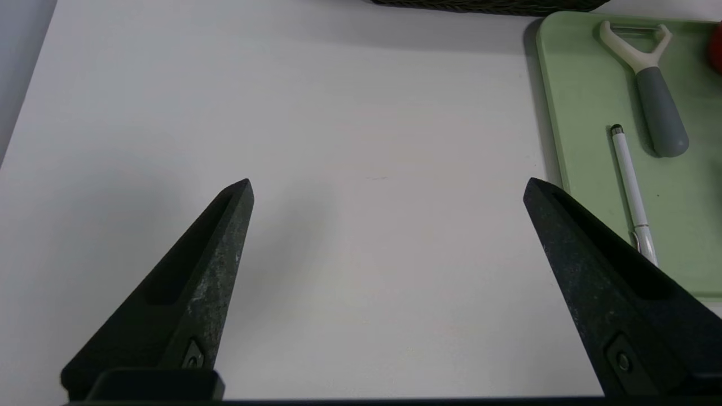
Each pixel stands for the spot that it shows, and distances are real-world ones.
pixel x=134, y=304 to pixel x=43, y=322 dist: 24.0 cm
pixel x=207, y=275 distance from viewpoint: 8.2 cm
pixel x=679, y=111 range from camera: 33.2 cm
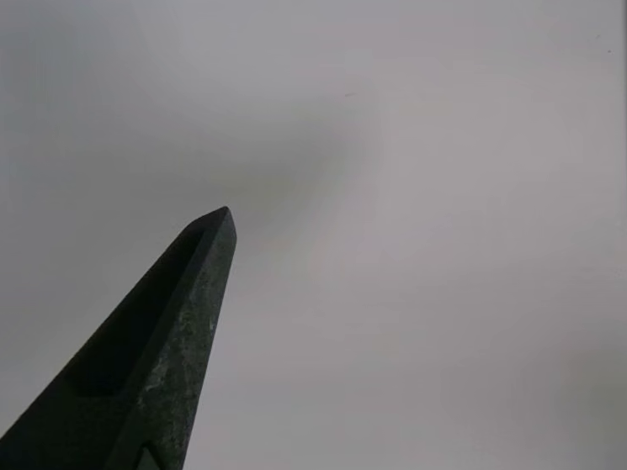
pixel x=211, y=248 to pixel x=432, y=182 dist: 17.4 cm
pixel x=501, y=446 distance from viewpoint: 26.4 cm
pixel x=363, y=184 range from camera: 26.8 cm
